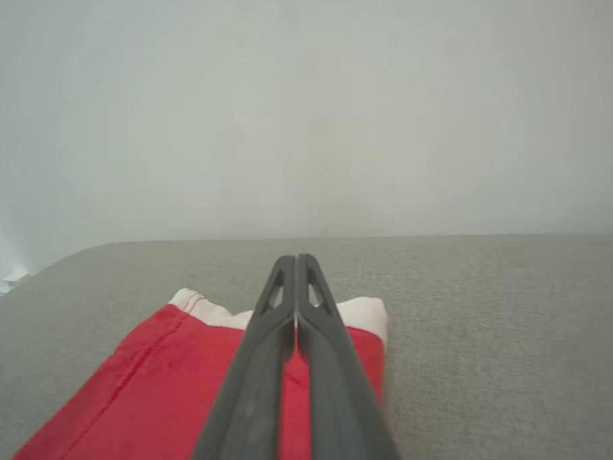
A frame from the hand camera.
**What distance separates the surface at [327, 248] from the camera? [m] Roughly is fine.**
0.38

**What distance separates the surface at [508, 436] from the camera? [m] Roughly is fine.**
0.16

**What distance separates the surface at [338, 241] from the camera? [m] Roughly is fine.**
0.40

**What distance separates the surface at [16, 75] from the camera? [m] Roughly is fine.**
0.63

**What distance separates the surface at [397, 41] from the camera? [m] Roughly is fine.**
0.41

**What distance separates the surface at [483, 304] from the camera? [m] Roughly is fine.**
0.25

